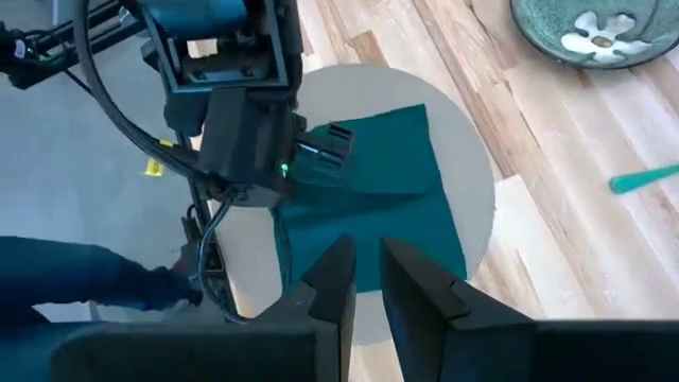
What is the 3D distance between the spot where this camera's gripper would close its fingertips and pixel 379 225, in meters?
0.341

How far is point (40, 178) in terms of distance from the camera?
162.2 cm

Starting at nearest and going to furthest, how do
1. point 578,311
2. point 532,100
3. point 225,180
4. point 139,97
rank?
point 225,180, point 578,311, point 532,100, point 139,97

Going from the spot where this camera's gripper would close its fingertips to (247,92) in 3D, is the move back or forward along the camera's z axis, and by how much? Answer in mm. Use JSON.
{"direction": "forward", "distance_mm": 113}

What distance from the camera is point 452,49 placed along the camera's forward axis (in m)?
0.476

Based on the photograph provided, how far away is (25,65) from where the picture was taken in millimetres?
581

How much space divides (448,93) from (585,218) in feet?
0.743

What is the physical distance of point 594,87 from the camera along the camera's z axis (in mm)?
429

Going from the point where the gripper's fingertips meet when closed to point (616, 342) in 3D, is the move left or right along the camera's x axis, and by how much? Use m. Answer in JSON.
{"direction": "right", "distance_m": 0.018}

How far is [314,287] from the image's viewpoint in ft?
0.226

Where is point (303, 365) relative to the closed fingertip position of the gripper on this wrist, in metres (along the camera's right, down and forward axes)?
(-0.014, -0.001, -0.074)

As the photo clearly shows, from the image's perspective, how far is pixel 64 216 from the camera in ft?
5.094

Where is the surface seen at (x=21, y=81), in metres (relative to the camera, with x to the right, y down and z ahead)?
(-0.554, -0.195, 0.597)

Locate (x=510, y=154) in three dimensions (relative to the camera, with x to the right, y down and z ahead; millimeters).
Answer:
(221, -48, 434)

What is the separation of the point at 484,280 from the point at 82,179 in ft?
5.900

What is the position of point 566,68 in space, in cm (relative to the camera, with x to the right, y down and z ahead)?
(29.7, -16.1, 44.1)

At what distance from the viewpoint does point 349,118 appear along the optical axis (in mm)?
484

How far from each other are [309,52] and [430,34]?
178 millimetres

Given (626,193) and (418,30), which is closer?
(626,193)

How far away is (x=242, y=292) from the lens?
1.525ft

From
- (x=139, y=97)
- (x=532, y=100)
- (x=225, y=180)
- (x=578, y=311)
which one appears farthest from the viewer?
(x=139, y=97)

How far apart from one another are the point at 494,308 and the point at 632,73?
0.525 meters

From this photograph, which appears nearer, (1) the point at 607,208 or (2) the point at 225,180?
(2) the point at 225,180

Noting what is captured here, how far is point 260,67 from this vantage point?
21.3 cm

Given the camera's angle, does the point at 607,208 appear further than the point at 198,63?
Yes

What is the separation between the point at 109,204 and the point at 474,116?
1.611 m
